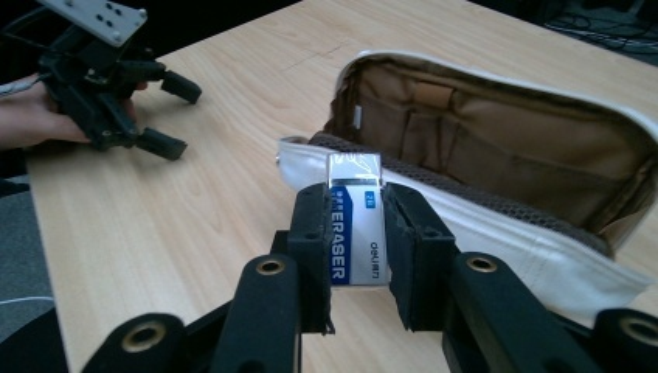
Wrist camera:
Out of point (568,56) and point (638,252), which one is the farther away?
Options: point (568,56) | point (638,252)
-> point (568,56)
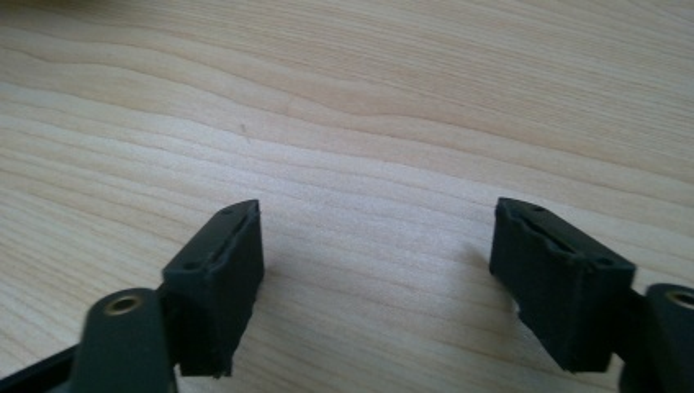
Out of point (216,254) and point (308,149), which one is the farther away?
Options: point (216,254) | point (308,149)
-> point (308,149)
